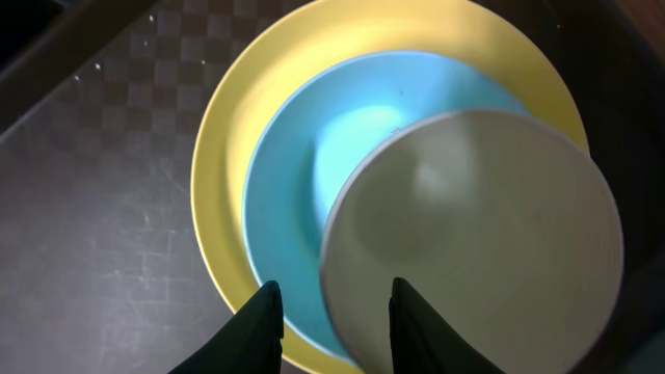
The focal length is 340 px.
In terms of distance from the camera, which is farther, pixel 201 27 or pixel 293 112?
pixel 201 27

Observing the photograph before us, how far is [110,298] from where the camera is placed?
0.172 m

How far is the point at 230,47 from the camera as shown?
171 millimetres

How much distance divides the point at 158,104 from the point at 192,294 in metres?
0.099

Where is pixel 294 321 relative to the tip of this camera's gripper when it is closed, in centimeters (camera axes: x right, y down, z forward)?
(-1.3, 1.6, 3.2)

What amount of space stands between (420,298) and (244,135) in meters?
0.115

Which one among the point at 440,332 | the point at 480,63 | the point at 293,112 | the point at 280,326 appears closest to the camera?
the point at 440,332

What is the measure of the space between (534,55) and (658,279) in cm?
14.2

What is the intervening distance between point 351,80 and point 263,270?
0.266 ft

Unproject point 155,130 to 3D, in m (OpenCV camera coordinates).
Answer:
(-0.089, -0.028, 0.171)

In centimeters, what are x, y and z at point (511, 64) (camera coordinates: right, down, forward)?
(8.7, -5.8, 16.0)

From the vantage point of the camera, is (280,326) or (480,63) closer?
(280,326)

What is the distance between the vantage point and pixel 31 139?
6.63 inches

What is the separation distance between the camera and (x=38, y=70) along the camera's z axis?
0.160 m

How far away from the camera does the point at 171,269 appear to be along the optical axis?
0.173m

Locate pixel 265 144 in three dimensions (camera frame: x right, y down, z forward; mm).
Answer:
(-24, -15, 125)

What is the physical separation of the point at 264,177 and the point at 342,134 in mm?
52

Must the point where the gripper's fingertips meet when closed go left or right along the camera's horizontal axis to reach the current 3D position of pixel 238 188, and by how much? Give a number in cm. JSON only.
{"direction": "left", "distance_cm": 4.4}

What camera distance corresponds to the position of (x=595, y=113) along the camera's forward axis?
0.179 metres

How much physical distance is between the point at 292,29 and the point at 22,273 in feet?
0.599

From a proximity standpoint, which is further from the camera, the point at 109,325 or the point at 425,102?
the point at 109,325

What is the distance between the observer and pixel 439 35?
0.160 metres

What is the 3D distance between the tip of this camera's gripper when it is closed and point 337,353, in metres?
0.040

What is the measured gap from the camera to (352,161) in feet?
0.558

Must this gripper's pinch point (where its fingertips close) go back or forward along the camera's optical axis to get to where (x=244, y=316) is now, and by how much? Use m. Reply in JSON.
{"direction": "back", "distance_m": 0.024}

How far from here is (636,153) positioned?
0.180m

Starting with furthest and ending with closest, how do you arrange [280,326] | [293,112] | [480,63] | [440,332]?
[480,63], [293,112], [280,326], [440,332]
